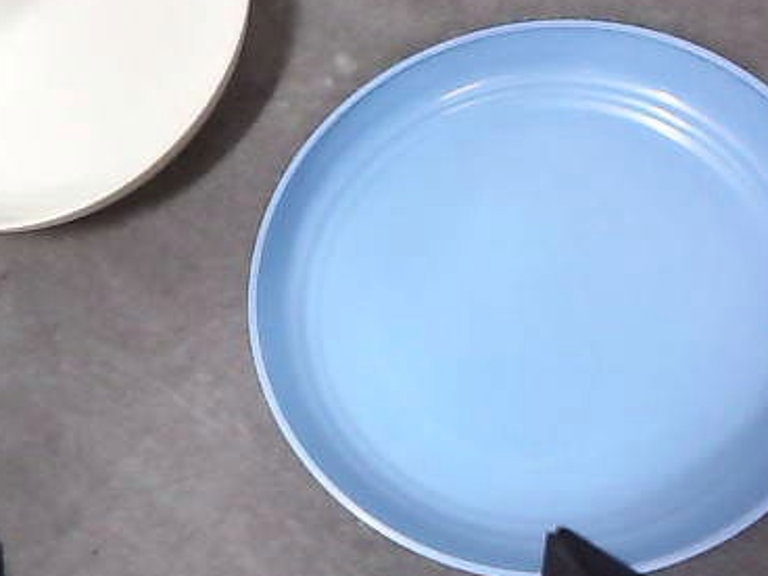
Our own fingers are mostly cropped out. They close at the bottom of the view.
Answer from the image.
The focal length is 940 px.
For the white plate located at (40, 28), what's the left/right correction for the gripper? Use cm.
Lining my fingers up with the white plate located at (40, 28) takes a sideways move of 10.8cm to the left.
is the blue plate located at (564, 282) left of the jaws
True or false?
false
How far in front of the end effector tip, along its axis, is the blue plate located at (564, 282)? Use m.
Along the gripper's pointing direction, the blue plate located at (564, 282) lies ahead of the fingertips by 0.214m.
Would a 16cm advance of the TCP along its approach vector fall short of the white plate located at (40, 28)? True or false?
true
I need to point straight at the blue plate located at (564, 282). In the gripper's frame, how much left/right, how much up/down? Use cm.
Aligning the claw with the blue plate located at (564, 282) in the end effector's frame takes 10.3cm to the right and 3.1cm down.
